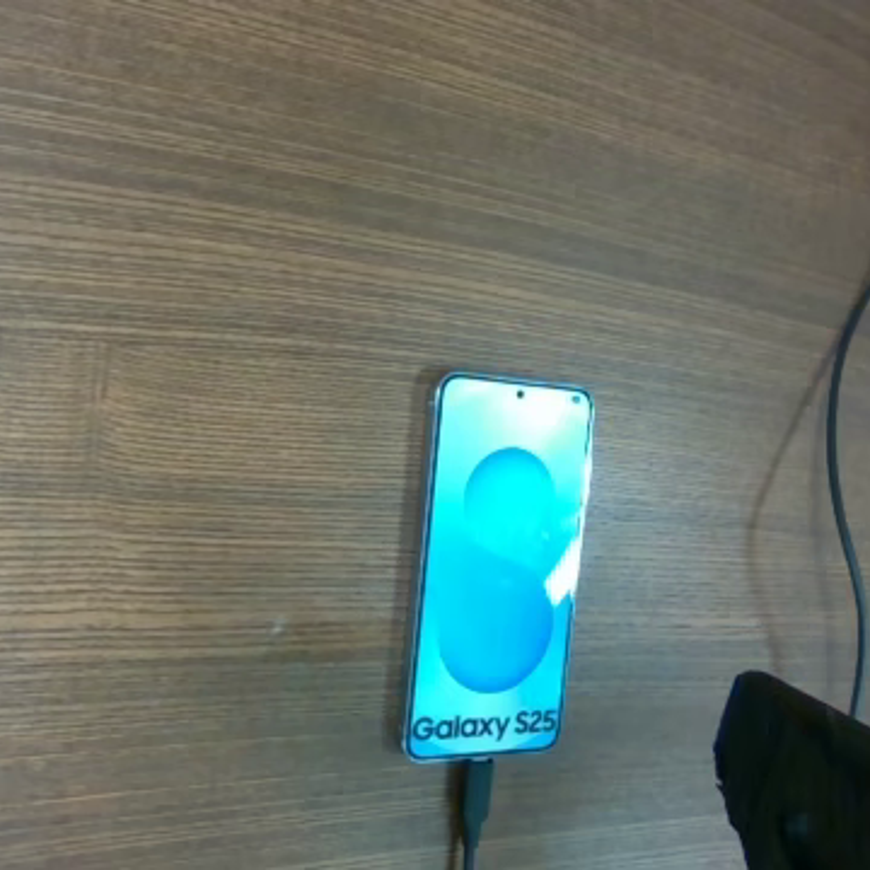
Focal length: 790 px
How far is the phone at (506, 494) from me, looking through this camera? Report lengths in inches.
Approximately 11.8in.
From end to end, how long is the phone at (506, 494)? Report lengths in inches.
I'd say 5.7in.
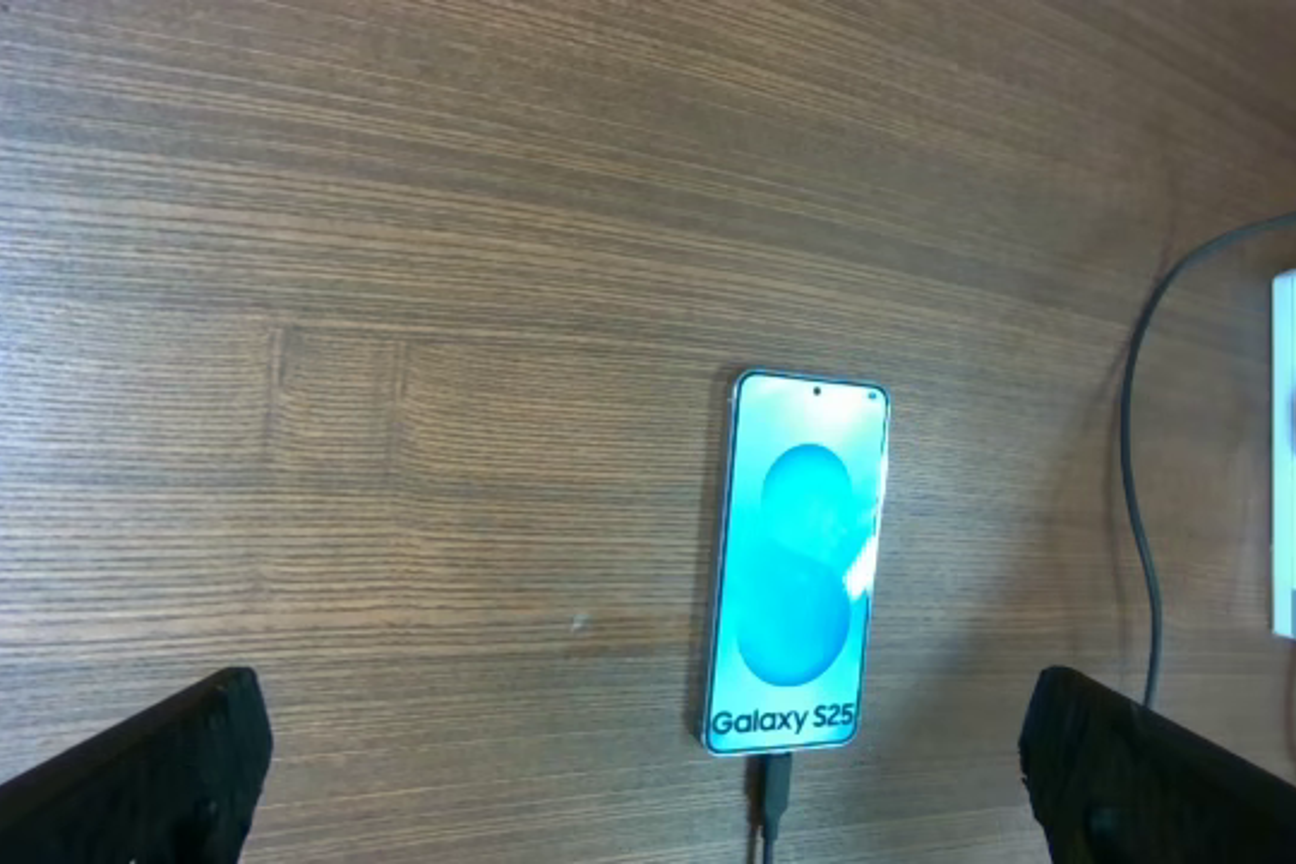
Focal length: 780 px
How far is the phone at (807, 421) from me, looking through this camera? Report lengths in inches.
Approximately 11.8in.
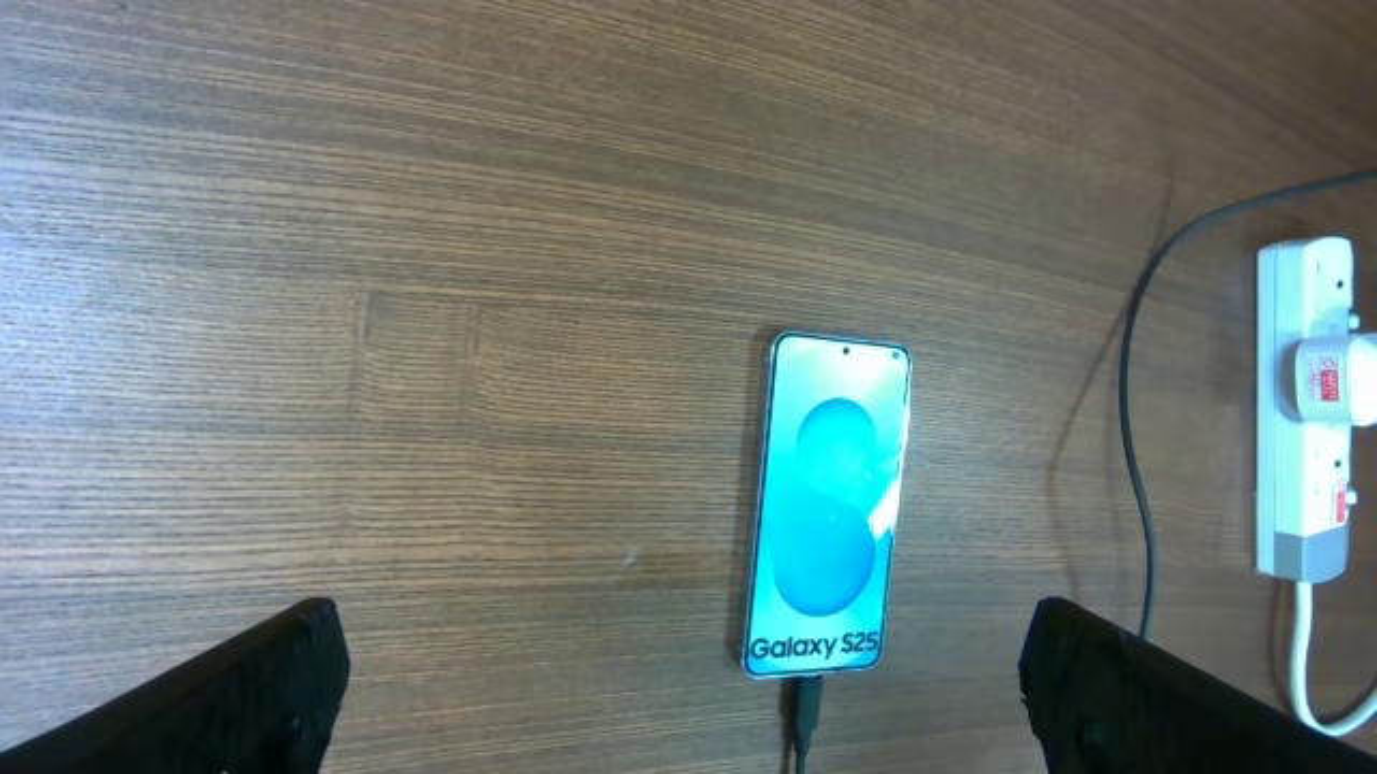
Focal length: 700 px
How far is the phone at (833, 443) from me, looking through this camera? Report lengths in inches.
Approximately 11.8in.
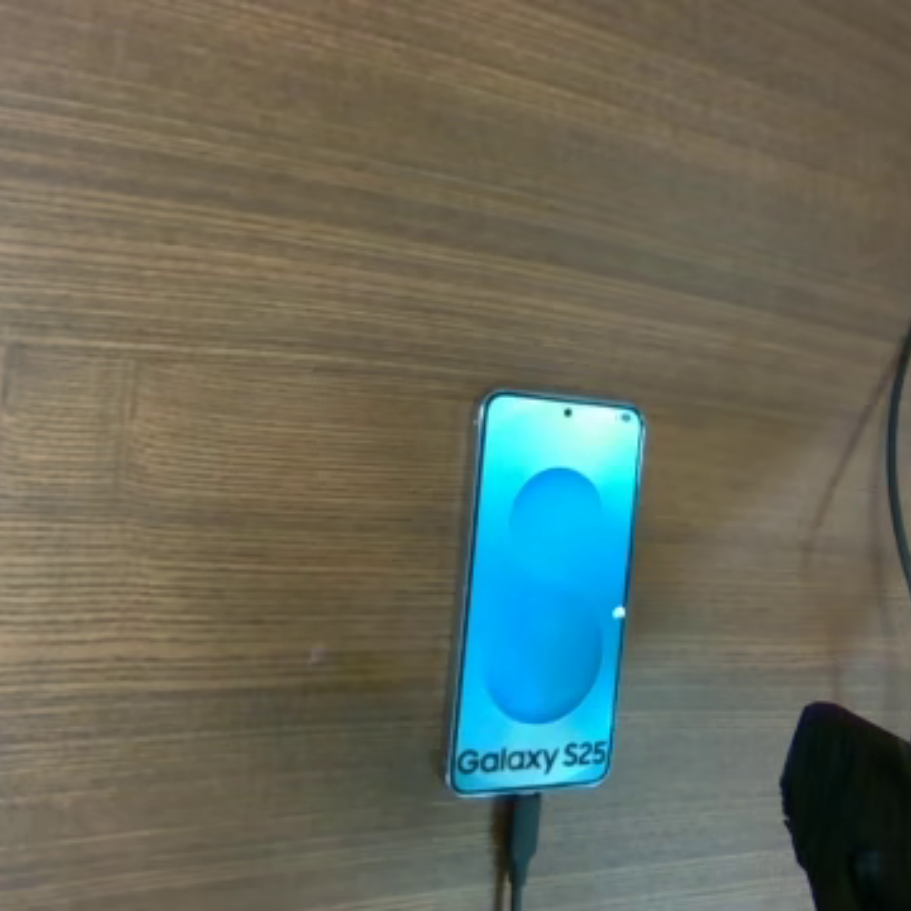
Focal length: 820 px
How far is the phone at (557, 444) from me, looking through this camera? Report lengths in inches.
Approximately 11.9in.
